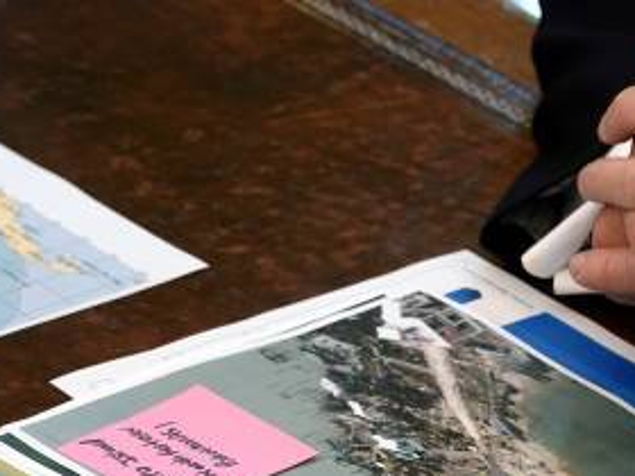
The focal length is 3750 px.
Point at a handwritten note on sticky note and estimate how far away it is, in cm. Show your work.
Pixel: (189, 449)
Edges: (62, 452), (311, 447)
Span in the image = sqrt((311 - 62)**2 + (452 - 447)**2) = 249 px
True span ~ 10.7 cm
Distance from the camera = focal length * true span / span in the image = 3750 * 10.7 / 249 = 161.1 cm
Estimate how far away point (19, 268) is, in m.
1.76
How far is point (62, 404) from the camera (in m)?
1.64
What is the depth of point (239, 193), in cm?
184.2
